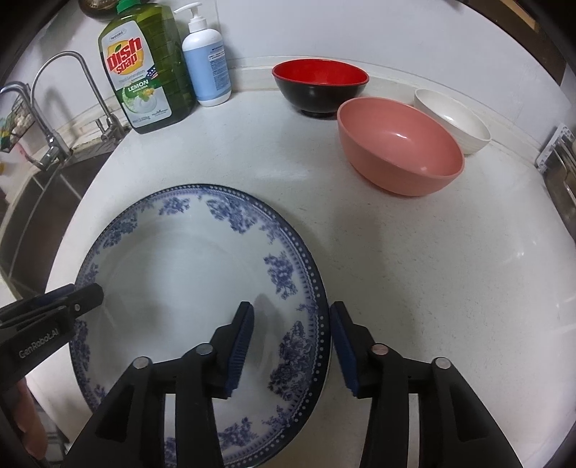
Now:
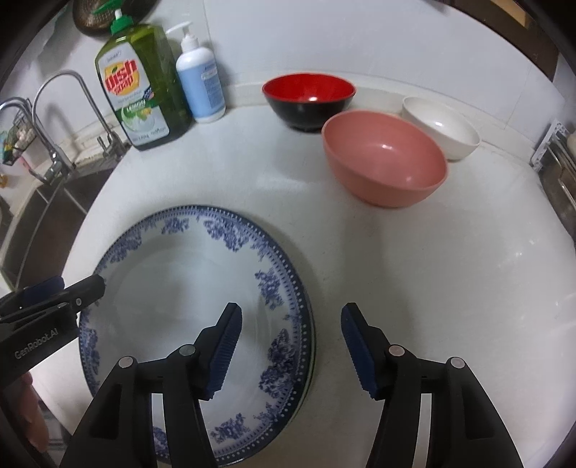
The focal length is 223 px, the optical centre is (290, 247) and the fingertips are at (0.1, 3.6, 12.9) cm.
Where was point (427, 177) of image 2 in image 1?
[443, 167]
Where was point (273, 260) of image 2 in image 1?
[285, 243]
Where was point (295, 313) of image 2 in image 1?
[311, 302]
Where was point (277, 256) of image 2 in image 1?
[289, 239]
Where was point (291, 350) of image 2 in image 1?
[306, 345]
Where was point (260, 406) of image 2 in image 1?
[270, 409]
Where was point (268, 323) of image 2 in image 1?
[280, 314]
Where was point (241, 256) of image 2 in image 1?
[248, 239]
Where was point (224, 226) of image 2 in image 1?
[230, 205]
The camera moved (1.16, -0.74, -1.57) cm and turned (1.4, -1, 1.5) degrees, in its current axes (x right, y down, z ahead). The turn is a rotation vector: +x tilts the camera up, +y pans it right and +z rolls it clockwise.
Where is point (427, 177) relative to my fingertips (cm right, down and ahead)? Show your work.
Match in image 1: (443, 167)
Lens distortion: too large to triangulate
Estimated depth ≈ 18.6 cm
Right of the camera ≈ 13.9 cm
Down from the camera ≈ -7.2 cm
Offset = (right, down, depth) − fingertips = (13.9, -7.2, 18.6) − (0.1, 3.6, 12.9) = (13.8, -10.8, 5.7) cm
Between the fingers? no
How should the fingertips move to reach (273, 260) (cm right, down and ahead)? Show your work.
Match in image 1: (285, 243)
Lens distortion: small
Corrected for the turn = (285, 243) rotated by (-1.4, 1, -1.5) degrees = (289, 249)
Parallax in x = 289 − 273 = 16 px
Pixels from centre = 289 − 290 = -1 px
Depth = (focal length × move right − pixels from centre × move ahead) / parallax = (223 × 1.16 − (-1) × (-1.57)) / 16 = (258.68 − 1.57) / 16 = 257.11 / 16 = 16.1 cm
Right of the camera = (x − centre x) × depth / focal length = (273 − 290) × 16.1 / 223 = -1.2 cm
Down from the camera = (y − centre y) × depth / focal length = (260 − 247) × 16.1 / 223 = 0.9 cm
Offset = (right, down, depth) − fingertips = (-1.2, 0.9, 16.1) − (0.1, 3.6, 12.9) = (-1.3, -2.7, 3.2) cm
Between the fingers? no
